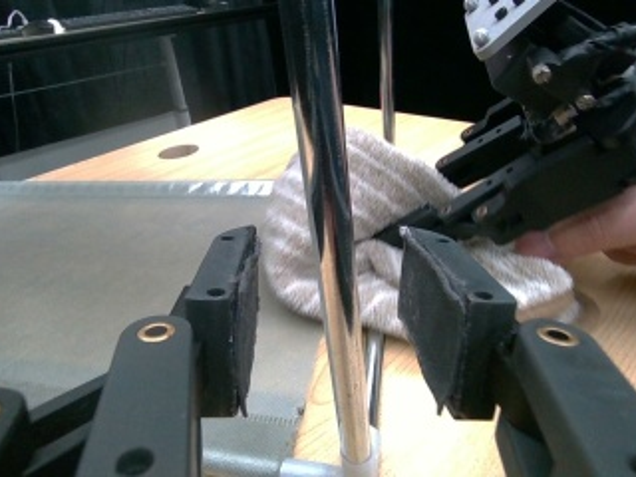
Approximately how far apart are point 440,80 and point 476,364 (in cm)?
129.5

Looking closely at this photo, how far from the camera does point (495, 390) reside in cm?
7.6

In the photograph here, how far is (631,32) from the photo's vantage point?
156 mm

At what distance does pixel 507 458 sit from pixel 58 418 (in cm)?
7.0

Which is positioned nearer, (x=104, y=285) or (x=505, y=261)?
(x=505, y=261)

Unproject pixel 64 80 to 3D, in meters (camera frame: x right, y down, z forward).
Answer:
(-0.965, -0.603, 1.565)

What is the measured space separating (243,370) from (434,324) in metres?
0.039

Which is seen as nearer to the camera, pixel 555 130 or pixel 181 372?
pixel 181 372

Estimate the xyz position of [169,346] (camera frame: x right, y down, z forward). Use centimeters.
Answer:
(-2.3, 1.7, 6.6)

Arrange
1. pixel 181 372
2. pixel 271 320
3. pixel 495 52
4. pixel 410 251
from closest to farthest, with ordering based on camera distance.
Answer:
pixel 181 372 → pixel 410 251 → pixel 495 52 → pixel 271 320

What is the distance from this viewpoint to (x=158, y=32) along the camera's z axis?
1215mm

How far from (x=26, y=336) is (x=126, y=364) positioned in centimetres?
23.5

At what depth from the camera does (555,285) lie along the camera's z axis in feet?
0.703

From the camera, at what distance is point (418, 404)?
192 mm

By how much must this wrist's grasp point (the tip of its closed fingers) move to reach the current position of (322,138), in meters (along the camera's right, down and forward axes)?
(-0.002, -0.027, -0.023)

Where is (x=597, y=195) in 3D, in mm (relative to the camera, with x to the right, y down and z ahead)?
(115, -18, 186)

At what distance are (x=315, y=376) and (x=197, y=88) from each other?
6.809 ft

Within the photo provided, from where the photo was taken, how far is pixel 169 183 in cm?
41.5

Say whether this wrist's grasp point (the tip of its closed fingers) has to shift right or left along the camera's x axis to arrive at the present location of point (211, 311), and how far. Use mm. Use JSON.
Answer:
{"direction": "left", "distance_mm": 21}

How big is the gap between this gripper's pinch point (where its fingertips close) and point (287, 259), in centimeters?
12.9

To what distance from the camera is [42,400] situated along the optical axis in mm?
202

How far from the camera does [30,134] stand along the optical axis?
4.992 feet

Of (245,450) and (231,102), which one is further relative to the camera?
(231,102)

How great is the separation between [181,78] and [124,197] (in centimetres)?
174.7

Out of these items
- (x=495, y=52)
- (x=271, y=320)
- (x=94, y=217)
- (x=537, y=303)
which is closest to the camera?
(x=495, y=52)

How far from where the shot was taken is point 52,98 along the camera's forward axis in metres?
1.551

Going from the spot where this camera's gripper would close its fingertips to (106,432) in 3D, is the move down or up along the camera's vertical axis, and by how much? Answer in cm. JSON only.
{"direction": "down", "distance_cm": 1.7}
